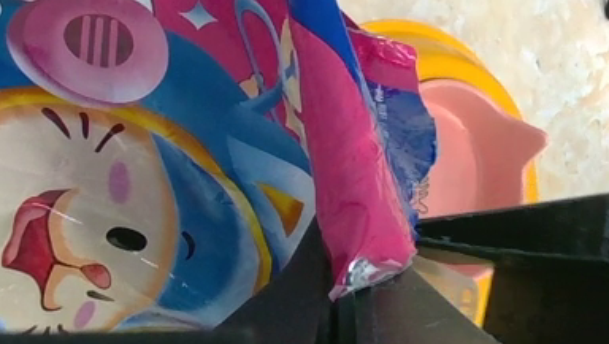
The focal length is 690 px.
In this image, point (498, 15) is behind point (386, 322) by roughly 0.412 m.
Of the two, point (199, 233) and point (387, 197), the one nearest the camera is point (387, 197).
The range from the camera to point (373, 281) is 0.101 m.
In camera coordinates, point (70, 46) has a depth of 0.170 m.
